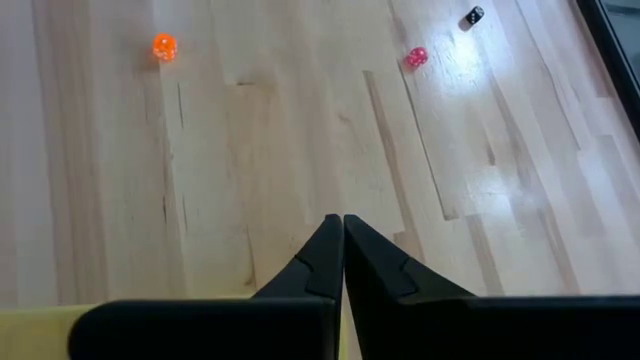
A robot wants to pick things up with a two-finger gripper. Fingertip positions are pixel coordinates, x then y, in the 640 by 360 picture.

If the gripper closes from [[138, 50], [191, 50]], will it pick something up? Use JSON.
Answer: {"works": true}

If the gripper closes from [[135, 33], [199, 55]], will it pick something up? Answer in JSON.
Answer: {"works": true}

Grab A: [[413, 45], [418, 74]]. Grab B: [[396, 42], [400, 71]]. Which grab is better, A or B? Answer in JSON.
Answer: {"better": "A", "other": "misses"}

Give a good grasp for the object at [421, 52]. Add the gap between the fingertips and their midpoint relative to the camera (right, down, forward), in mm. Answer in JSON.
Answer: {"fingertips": [[400, 56], [430, 62]], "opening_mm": 36, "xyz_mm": [100, -122, 337]}

